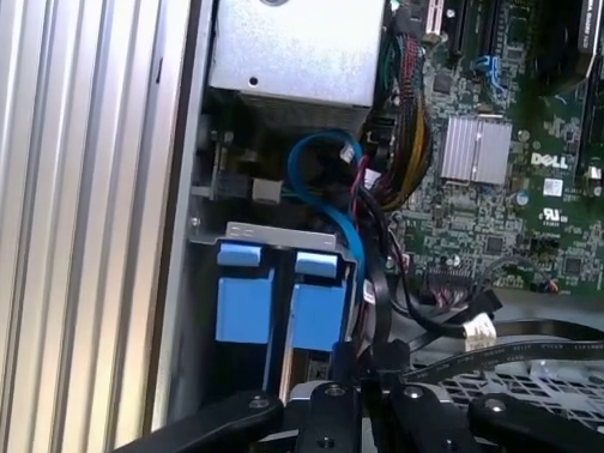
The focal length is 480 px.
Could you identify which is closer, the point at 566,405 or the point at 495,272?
the point at 566,405

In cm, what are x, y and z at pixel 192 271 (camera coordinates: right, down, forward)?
(-4.6, 1.9, 20.3)

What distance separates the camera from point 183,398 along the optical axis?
0.766ft

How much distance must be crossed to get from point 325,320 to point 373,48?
10.8 cm

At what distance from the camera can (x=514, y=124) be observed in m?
0.316

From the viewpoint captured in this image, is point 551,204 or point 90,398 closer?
point 551,204

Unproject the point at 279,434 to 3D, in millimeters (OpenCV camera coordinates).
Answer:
(-5, 47, 109)

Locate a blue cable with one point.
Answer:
(295, 169)

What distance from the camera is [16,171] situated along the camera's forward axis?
349 millimetres

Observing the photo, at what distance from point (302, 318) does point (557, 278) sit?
0.729ft

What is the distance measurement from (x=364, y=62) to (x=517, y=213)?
0.198 m

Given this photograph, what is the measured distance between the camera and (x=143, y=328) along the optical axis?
354 millimetres

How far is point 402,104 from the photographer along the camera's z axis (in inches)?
9.64

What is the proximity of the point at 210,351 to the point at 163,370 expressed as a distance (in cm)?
7.9

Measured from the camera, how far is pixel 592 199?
318 mm

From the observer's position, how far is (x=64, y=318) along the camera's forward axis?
13.99 inches

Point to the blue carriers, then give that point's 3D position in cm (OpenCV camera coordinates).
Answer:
(283, 296), at (-0.8, 2.9, 20.0)

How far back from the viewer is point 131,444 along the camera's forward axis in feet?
0.309

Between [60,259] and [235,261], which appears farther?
[60,259]
